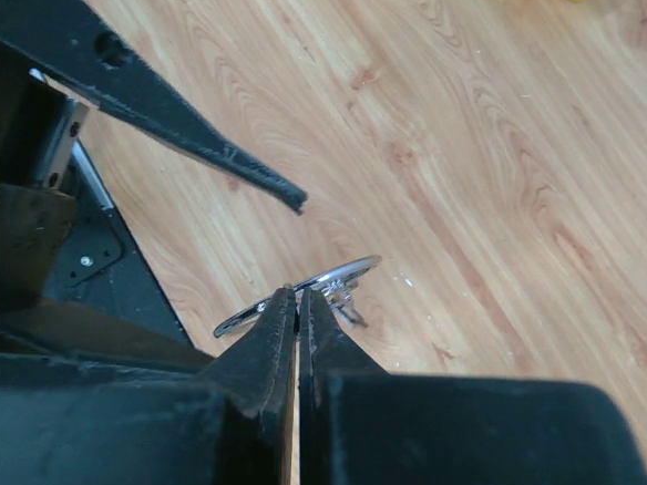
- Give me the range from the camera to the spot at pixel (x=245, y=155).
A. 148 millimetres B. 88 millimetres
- A. 148 millimetres
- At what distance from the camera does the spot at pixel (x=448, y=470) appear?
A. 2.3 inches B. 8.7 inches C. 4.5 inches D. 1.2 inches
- D. 1.2 inches
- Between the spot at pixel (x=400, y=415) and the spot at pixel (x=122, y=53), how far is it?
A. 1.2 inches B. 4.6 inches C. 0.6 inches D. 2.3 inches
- B. 4.6 inches
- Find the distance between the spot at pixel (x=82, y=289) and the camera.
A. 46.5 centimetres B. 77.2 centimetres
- A. 46.5 centimetres
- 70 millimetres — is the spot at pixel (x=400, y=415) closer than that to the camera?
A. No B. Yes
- B. Yes
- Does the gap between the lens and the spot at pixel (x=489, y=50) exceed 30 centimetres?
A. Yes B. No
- A. Yes
